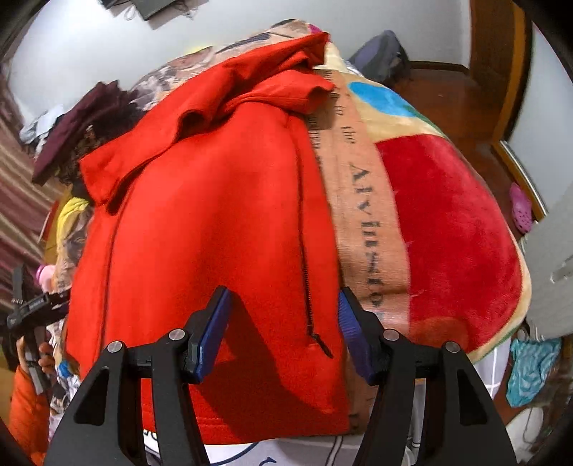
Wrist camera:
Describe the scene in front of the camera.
A bed by a white wall is covered with patterned bedding, and a large red garment or cloth is spread over it. Dark gripper fingers reach in from the bottom, and another gripper is visible at the left beside an orange sleeve. Wooden flooring and a door frame can be seen on the right.
How far off is the printed blanket at 448,229 from the point at 306,285? (in inches) Reply in plain English.
Around 3.3 inches, point to point.
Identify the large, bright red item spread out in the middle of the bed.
It is a piece of red fabric, possibly a garment, with dark seams running along it.
Estimate depth: the point at 306,285. (in inches) Reply in plain English.
It's about 3.9 inches away.
The printed blanket at 448,229 — depth? (in inches) Reply in plain English.
About 3.8 inches from the camera.
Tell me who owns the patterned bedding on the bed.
I can't tell from the photo who owns the bedding.
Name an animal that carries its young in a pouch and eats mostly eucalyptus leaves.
The koala carries its young in a pouch and eats mostly eucalyptus leaves.
